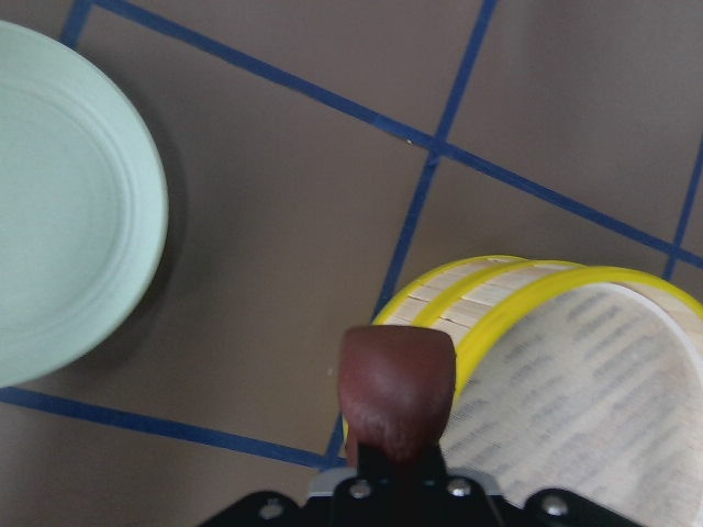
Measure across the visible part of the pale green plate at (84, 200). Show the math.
Actual size ≈ 16.4 cm
Edge pixels: (84, 58), (84, 352)
Size in the image = 352 - 58 = 294 px
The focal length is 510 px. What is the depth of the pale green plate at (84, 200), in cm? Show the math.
Depth = focal length · actual size / size in the image = 510 · 16.4 / 294 = 28.4 cm
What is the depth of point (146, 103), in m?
0.31
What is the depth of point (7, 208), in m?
0.29
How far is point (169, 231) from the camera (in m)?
0.32
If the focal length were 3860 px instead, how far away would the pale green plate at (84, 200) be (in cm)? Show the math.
Depth = focal length · actual size / size in the image = 3860 · 16.4 / 294 = 215.3 cm
